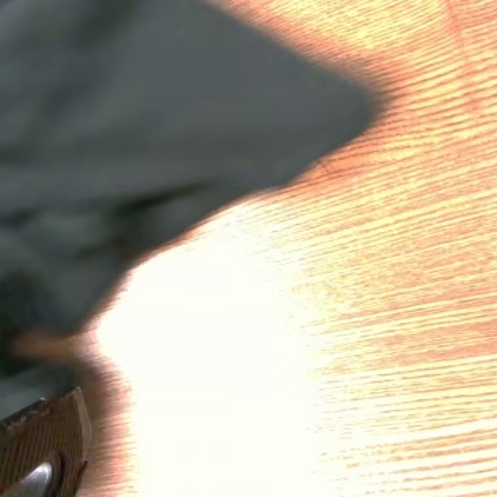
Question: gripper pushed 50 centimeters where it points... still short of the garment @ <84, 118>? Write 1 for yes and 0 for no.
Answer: 0

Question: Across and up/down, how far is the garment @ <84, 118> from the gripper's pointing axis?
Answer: 13.1 centimeters to the left and 3.3 centimeters up

